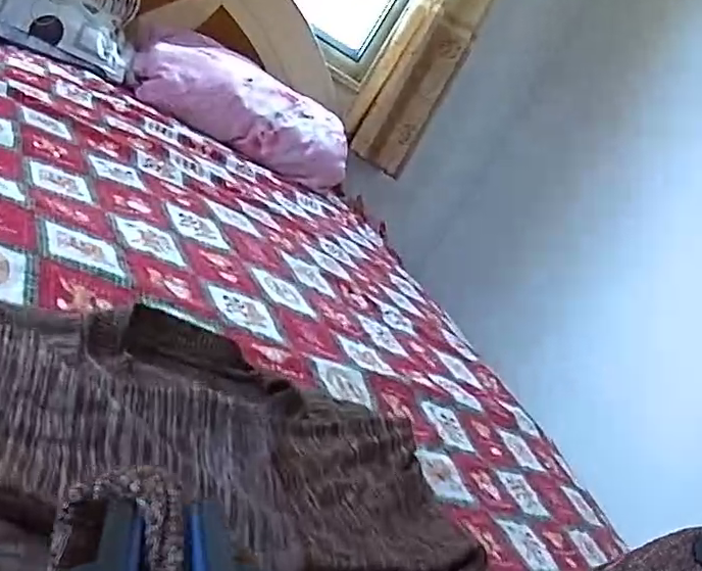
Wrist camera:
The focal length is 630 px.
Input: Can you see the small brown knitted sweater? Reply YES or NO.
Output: YES
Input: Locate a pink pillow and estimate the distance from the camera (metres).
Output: 246,120, 1.4 m
